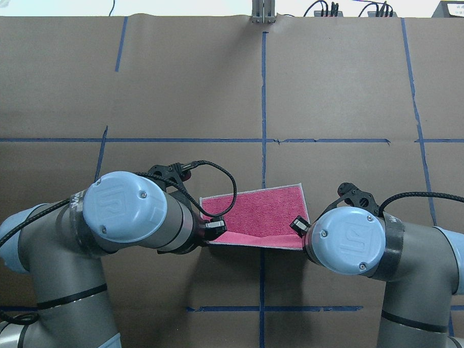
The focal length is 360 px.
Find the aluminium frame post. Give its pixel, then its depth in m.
(263, 11), 0.990 m
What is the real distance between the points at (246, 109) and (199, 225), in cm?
46.9
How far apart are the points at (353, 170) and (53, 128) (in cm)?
75.9
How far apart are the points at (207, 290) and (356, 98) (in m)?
0.61
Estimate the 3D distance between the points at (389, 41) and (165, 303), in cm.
90.5
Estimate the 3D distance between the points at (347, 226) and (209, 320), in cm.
48.0
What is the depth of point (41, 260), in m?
0.39
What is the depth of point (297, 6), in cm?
119.6
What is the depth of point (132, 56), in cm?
97.9
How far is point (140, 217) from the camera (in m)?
0.37
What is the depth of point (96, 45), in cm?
99.3
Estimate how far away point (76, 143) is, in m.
0.89
